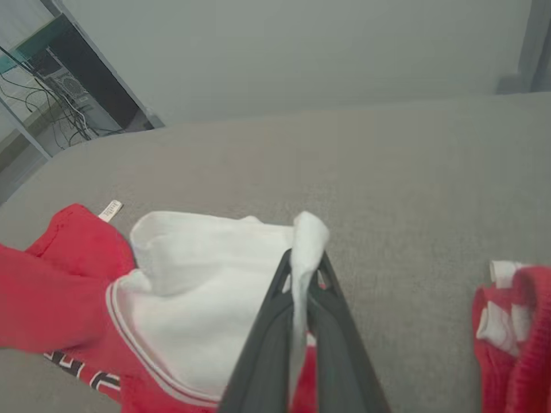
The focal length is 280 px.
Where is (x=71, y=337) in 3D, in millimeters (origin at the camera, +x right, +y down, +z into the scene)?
(-166, 107, 233)

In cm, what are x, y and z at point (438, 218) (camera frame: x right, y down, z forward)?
(12.3, 0.9, 20.3)

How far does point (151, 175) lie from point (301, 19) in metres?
0.40

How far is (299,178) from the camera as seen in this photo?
287 millimetres

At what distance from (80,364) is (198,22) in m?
0.65

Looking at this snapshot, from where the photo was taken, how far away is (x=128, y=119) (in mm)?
1624

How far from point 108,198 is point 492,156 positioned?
43.7 centimetres

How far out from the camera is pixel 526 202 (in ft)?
0.62

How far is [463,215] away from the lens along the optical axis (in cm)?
19.8

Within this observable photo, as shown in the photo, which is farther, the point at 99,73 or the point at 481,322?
the point at 99,73

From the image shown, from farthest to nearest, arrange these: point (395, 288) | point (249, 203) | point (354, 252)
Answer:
point (249, 203), point (354, 252), point (395, 288)

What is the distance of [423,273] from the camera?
0.588 ft

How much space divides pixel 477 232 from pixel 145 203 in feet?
1.11

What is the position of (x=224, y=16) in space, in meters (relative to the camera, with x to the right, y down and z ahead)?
(-0.101, -0.377, 0.603)

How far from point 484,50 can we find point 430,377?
541 millimetres

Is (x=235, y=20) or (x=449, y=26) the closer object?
(x=449, y=26)

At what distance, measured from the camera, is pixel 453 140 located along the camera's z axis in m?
0.26

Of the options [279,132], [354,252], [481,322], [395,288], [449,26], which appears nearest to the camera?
[481,322]

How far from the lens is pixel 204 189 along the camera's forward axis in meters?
0.33

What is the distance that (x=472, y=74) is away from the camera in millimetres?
490

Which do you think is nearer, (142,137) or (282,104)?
(142,137)

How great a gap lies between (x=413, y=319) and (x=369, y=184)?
4.86 inches

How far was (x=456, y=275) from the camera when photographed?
6.75 inches
